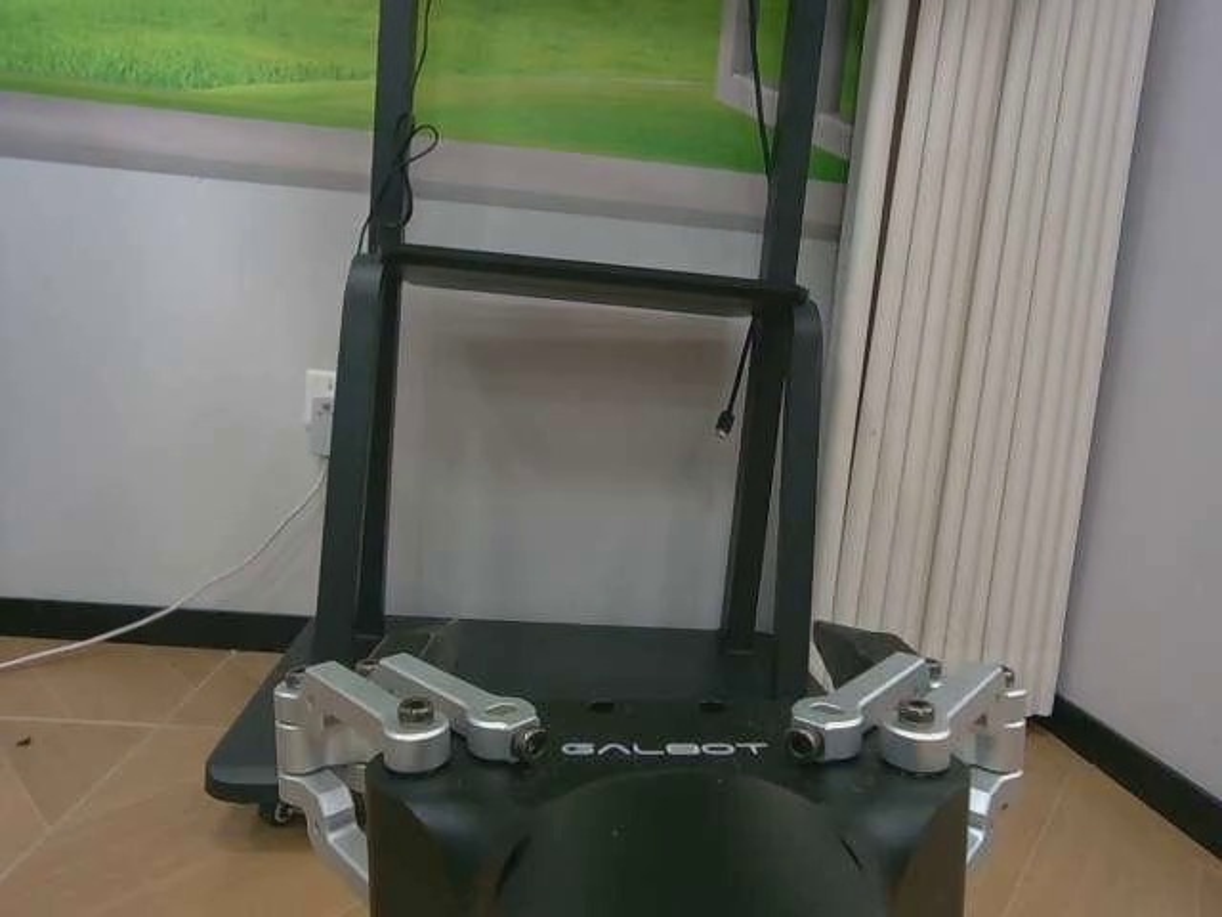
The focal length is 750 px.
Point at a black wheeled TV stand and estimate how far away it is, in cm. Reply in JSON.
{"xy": [537, 660], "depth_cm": 99.2}
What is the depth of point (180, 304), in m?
1.058
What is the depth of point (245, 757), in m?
0.710
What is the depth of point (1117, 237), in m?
1.001
